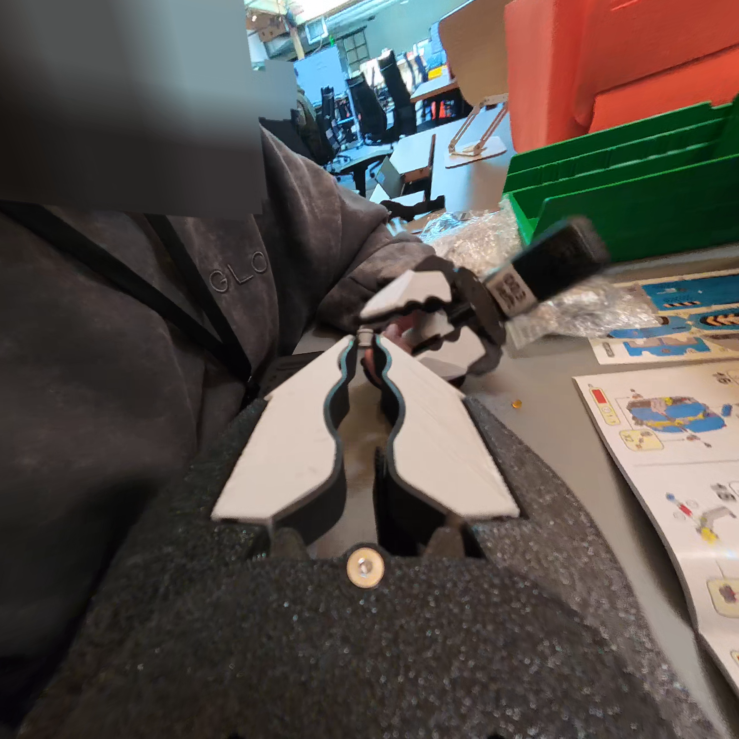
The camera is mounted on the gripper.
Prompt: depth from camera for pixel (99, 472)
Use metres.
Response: About 0.19 m.

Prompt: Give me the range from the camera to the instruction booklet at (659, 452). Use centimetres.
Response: About 22 cm.

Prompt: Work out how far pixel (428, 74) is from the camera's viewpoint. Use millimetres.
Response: About 3209 mm.

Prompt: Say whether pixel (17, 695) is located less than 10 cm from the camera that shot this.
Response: No.

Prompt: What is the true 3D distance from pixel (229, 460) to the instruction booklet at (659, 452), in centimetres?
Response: About 28 cm.

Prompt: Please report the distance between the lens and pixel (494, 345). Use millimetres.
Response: About 242 mm.

